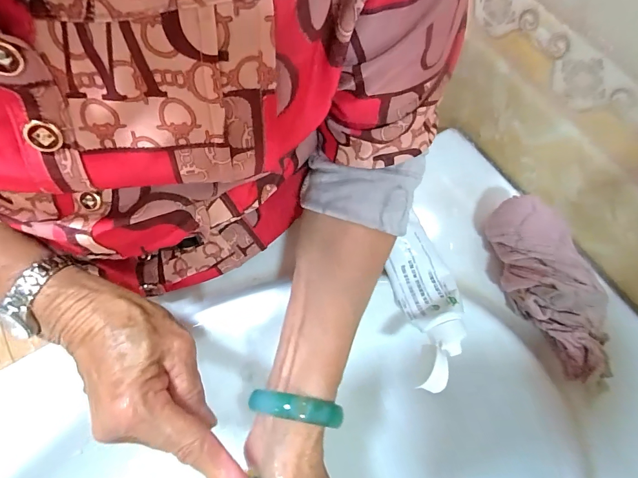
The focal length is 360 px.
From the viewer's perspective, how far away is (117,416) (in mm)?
193

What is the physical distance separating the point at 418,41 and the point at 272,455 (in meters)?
0.240

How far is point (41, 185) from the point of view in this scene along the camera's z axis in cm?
15.5

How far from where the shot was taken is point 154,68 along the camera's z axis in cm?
13.6

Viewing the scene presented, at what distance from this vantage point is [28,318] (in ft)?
0.686

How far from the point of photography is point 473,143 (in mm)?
412

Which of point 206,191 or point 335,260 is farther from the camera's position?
point 335,260

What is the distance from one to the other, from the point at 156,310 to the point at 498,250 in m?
0.292

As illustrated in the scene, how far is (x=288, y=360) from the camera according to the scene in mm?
243

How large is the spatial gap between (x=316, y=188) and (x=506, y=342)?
0.208 m

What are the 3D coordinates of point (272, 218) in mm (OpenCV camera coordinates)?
(-39, -18, 305)

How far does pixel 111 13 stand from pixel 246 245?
0.658 feet

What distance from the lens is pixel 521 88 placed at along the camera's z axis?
13.47 inches

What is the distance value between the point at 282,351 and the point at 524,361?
20.3cm

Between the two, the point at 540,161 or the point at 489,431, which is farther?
the point at 540,161

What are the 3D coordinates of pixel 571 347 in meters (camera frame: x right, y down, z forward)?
(0.202, 0.087, 0.289)

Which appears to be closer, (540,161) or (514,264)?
(514,264)

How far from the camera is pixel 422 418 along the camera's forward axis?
34.2 cm

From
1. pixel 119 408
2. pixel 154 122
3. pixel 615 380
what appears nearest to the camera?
pixel 154 122

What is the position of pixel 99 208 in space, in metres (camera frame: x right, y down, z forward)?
(-0.121, -0.017, 0.198)

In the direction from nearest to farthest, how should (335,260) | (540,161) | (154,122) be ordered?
(154,122) < (335,260) < (540,161)

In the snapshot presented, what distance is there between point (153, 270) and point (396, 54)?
0.224 meters

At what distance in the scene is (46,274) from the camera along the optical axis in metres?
0.212
